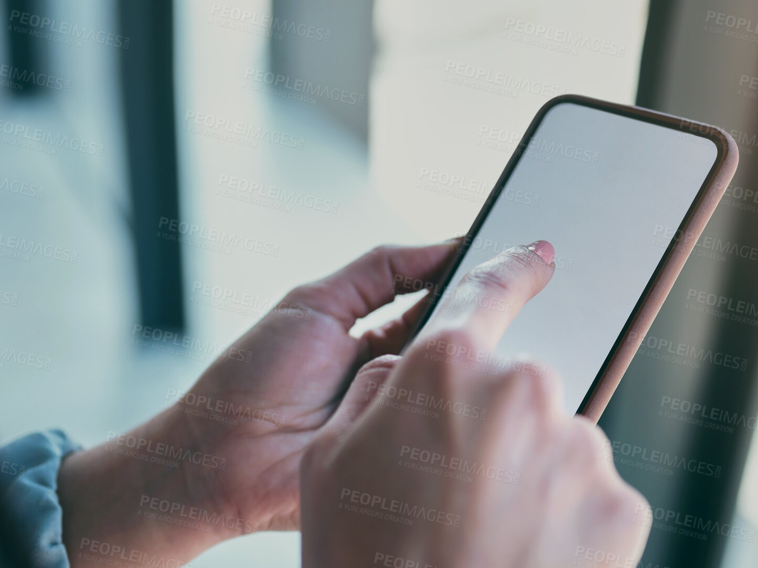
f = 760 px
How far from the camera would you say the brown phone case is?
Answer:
28.7 centimetres
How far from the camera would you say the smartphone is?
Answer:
30.3 centimetres
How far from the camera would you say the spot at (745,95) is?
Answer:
30.3 centimetres
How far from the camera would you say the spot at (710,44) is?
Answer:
30.3 centimetres
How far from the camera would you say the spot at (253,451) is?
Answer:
33.7 centimetres
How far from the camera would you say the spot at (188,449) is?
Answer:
34.2 centimetres
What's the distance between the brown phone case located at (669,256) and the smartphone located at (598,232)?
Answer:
3.1 centimetres
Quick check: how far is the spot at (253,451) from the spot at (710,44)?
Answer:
25.8 centimetres
